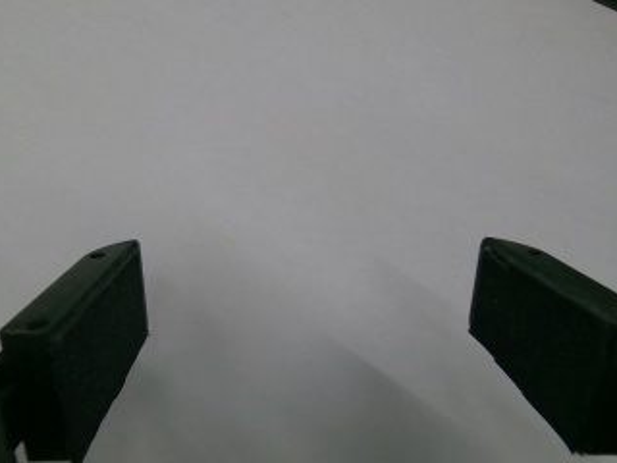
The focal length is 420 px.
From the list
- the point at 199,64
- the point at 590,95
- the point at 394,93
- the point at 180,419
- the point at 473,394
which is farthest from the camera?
the point at 590,95

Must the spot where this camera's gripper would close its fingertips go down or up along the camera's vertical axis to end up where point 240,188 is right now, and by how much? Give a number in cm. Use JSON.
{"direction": "up", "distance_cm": 2.2}

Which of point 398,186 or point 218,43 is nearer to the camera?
point 398,186

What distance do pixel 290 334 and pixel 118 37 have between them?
15.8 cm

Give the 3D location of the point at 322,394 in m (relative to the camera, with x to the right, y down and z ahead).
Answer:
(0.004, 0.046, 0.118)

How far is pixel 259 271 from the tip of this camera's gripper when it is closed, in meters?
0.025

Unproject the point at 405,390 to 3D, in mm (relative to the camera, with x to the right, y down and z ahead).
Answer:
(28, 47, 125)

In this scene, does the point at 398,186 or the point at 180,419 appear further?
the point at 398,186

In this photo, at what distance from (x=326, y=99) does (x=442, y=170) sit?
0.062 m

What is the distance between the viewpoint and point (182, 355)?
4.44 inches

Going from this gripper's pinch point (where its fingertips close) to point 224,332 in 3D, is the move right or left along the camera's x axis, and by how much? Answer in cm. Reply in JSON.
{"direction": "left", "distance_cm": 2.3}

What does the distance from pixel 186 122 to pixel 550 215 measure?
0.161 m

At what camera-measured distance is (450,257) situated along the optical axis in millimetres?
157

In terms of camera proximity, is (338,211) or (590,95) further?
(590,95)

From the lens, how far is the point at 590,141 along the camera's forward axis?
234mm

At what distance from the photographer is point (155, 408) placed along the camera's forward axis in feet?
0.341

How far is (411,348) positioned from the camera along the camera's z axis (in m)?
0.131

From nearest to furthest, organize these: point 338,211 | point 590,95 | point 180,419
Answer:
point 180,419
point 338,211
point 590,95

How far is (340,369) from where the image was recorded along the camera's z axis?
0.122 meters

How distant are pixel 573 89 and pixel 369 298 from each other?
8.61 inches

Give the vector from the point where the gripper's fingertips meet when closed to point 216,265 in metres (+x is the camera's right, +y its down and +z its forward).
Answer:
(-0.028, 0.004, 0.016)

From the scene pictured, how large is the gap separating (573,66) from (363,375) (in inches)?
10.74

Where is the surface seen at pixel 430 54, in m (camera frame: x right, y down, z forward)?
(0.070, -0.101, 0.246)

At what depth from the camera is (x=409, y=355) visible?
0.425 ft

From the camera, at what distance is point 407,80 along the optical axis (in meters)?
0.223

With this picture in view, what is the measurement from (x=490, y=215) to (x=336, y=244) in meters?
0.075

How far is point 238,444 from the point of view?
105mm
